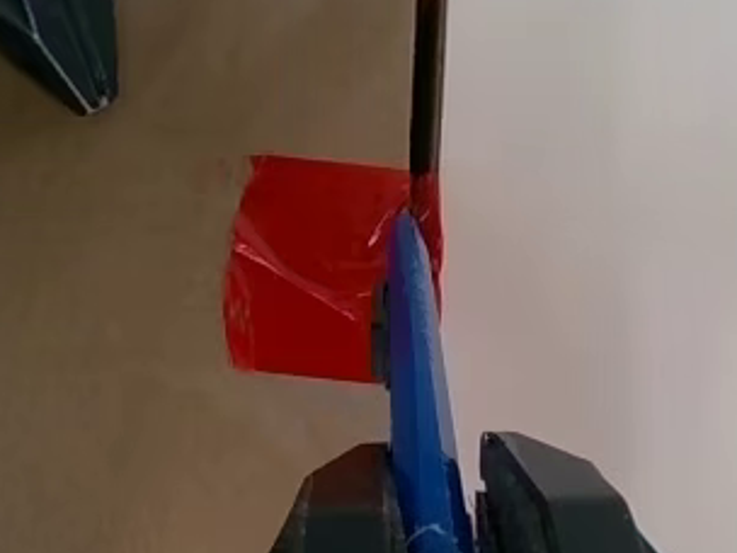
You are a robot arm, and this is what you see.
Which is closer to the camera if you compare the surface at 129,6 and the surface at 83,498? surface at 83,498
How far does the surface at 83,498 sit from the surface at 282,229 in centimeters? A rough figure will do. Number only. 6
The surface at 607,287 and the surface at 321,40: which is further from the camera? surface at 607,287
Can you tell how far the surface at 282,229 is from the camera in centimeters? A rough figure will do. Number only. 17
